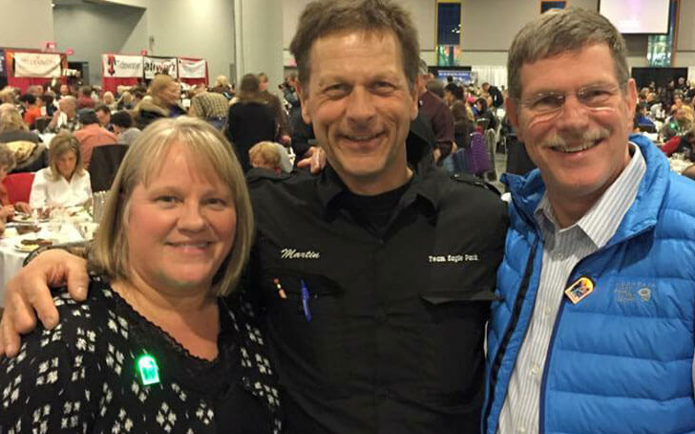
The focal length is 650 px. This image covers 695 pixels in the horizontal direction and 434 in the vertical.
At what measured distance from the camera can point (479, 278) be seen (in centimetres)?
148

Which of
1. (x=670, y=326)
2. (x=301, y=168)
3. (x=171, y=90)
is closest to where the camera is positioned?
(x=670, y=326)

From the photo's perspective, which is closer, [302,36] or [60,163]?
[302,36]

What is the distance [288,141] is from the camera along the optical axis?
27.5 ft

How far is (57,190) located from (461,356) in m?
4.97

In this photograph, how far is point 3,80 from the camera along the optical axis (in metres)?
13.8

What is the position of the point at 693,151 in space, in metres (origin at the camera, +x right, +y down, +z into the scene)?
(4.39, -0.83, 7.94)

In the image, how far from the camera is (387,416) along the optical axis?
55.5 inches

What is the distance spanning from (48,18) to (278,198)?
17.0 m

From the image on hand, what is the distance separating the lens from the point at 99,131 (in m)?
6.99

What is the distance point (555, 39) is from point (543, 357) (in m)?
0.62

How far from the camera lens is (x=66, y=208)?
5414 millimetres

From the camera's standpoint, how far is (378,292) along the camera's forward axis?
1.45 m

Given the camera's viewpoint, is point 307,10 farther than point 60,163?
No

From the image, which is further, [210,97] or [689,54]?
[689,54]

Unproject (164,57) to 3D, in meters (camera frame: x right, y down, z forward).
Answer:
(-5.26, -4.60, 19.00)

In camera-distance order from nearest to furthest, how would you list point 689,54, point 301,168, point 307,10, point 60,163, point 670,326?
point 670,326 < point 307,10 < point 301,168 < point 60,163 < point 689,54

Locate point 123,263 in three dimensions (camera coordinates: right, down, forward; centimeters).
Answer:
(-46, 10, 140)

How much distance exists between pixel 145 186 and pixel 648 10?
69.6ft

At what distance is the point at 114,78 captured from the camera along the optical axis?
53.2 ft

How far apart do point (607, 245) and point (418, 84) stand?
59 centimetres

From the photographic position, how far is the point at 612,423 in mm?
1166

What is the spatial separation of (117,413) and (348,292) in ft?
1.69
